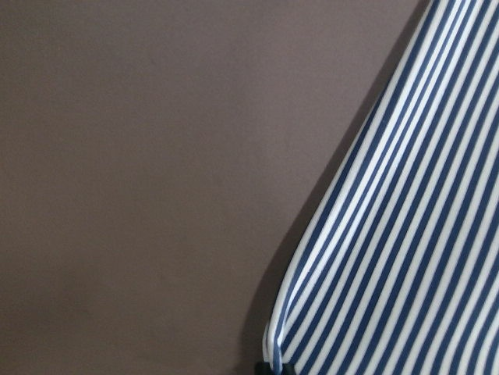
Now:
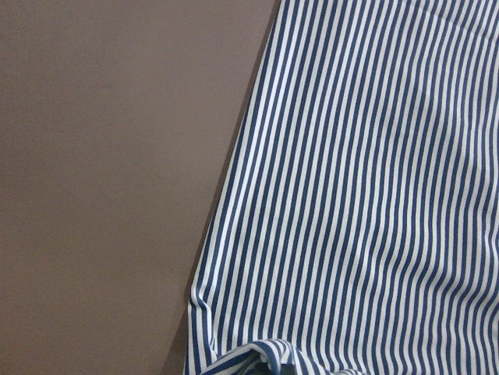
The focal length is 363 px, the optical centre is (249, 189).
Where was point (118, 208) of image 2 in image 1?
[166, 88]
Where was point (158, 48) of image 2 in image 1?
out of view
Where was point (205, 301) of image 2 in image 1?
moved
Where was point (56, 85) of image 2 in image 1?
out of view
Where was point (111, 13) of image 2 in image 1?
out of view
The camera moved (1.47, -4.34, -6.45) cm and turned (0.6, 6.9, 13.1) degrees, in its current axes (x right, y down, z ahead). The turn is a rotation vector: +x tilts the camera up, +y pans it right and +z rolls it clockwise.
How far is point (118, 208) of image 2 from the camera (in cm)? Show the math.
In image 1: (166, 88)
Lens distortion: small
Without the rotation = (166, 88) rotated by (-0.6, -6.9, -13.1) degrees = (98, 115)
Parallax in y = 115 − 208 = -93 px
Pixels from centre = 115 − 189 = -74 px
Depth = (focal length × move down − pixels from centre × move ahead) / parallax = (363 × (-4.34) − (-74) × (-6.45)) / (-93) = (-1575.42 − 477.3) / (-93) = -2052.72 / (-93) = 22.1 cm
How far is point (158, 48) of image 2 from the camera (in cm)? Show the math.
In image 1: out of view, so can't triangulate
Depth by eye ≈ 23.2 cm
